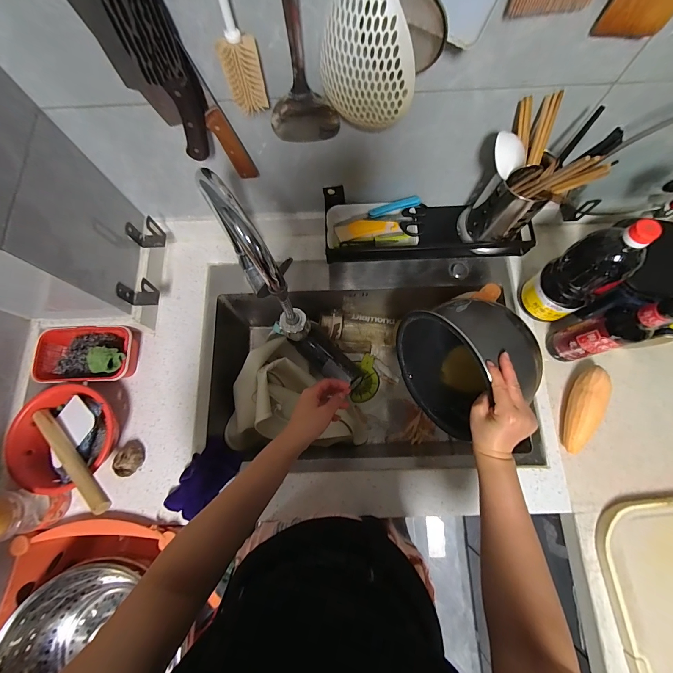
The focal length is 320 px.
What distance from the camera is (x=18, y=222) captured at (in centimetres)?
41.3

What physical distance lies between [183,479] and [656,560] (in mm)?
812

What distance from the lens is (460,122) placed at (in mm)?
491

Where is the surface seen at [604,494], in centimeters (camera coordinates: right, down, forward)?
(47.9, 28.2, 56.8)

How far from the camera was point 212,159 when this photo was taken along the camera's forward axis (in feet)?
1.704

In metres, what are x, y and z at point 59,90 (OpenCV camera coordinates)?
(-0.364, -0.324, 0.418)

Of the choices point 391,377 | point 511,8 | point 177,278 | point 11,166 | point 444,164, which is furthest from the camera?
point 391,377

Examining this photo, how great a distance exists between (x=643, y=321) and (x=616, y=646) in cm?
52.7

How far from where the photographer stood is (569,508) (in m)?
0.571

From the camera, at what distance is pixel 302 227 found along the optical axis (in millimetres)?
687

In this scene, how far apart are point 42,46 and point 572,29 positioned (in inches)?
24.44

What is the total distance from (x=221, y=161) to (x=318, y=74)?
0.220 metres

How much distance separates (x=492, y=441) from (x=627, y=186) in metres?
0.609

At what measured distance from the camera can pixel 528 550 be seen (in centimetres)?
36.2

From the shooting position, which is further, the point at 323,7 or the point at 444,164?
the point at 444,164

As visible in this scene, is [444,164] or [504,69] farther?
[444,164]

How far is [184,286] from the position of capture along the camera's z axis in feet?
2.287

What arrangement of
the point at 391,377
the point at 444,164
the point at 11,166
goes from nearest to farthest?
1. the point at 11,166
2. the point at 444,164
3. the point at 391,377

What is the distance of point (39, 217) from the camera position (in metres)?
0.444

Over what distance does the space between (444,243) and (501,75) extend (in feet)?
0.881

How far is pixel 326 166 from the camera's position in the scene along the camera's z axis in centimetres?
55.9

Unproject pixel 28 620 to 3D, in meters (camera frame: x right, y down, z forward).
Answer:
(-0.526, 0.486, 0.543)

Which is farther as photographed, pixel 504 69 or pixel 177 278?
pixel 177 278
